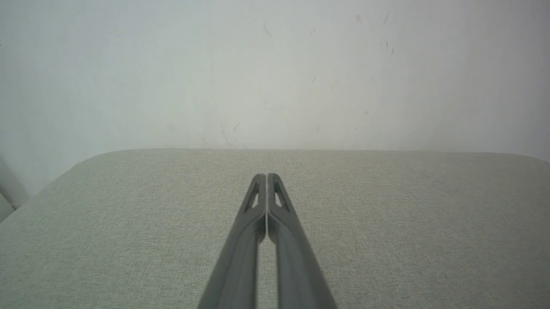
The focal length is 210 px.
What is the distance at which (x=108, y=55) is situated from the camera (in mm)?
475

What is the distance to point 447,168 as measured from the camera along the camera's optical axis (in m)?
0.370

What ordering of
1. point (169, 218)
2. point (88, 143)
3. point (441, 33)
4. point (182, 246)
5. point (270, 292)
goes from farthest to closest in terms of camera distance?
point (88, 143) > point (441, 33) > point (169, 218) > point (182, 246) > point (270, 292)

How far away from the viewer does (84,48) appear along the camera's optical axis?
465 mm

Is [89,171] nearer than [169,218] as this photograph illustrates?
No

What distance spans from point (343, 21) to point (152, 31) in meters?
0.415

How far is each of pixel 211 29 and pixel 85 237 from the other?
1.408ft

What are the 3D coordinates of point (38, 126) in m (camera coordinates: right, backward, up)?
(-0.661, -0.567, 0.061)

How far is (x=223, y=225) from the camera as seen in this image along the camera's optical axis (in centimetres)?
25.4

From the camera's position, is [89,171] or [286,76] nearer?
[89,171]

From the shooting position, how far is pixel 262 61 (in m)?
0.491

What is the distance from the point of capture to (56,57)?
473 mm

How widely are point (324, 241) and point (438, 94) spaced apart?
1.779ft

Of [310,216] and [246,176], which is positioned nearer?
[310,216]

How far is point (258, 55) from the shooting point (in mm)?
484

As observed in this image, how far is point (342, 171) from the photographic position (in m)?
0.368

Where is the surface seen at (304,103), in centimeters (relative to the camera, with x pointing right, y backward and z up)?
(8.0, -54.7, 11.6)

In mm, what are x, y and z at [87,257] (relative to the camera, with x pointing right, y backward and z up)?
(-201, -222, -118)

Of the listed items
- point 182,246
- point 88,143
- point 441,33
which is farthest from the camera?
point 88,143

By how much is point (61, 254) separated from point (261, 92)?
0.450 meters

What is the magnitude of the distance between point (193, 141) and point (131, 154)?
17.0 cm

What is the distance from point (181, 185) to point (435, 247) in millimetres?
341

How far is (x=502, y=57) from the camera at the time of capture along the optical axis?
494mm
